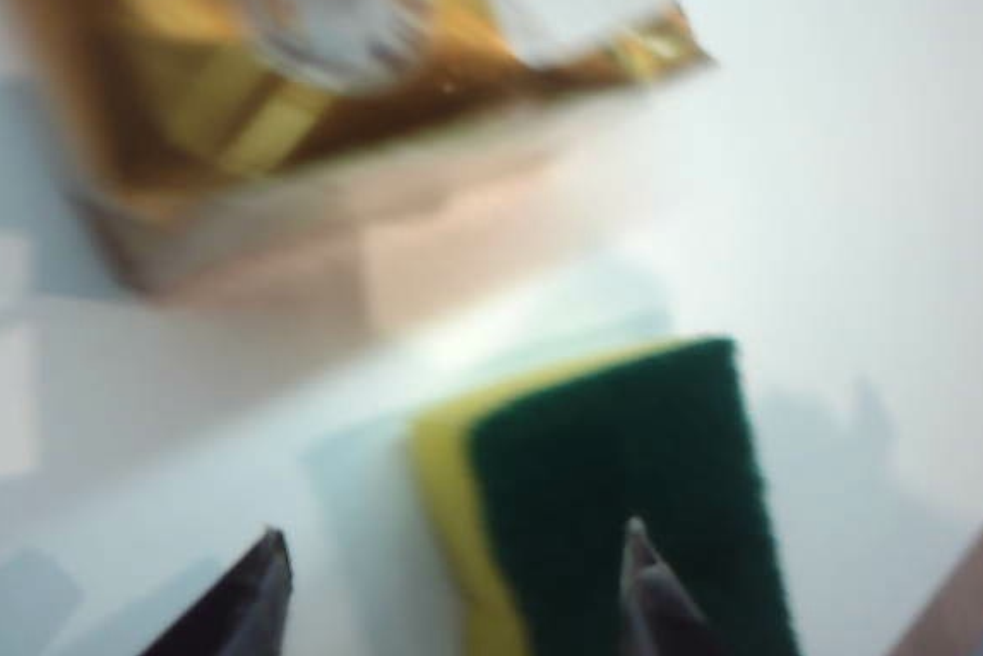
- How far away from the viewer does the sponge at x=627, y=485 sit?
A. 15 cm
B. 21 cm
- A
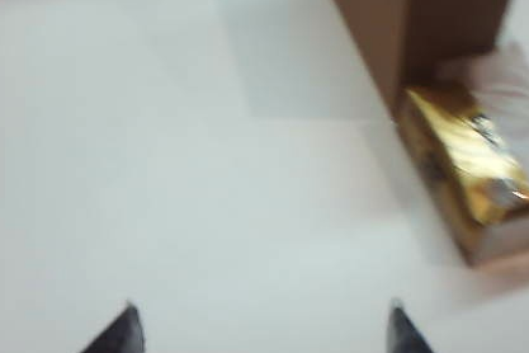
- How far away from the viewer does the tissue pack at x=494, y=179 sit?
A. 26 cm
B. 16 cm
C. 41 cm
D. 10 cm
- C
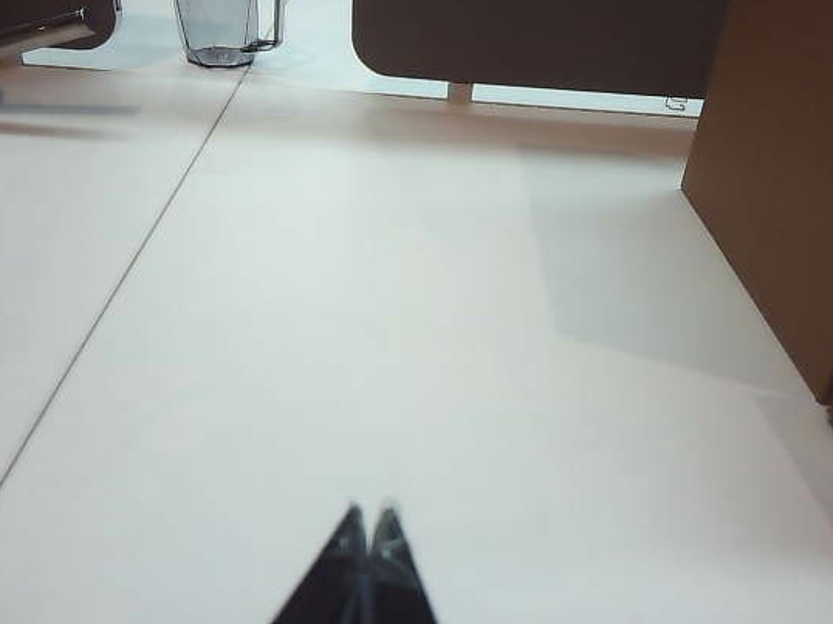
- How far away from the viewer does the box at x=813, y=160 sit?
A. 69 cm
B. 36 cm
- B
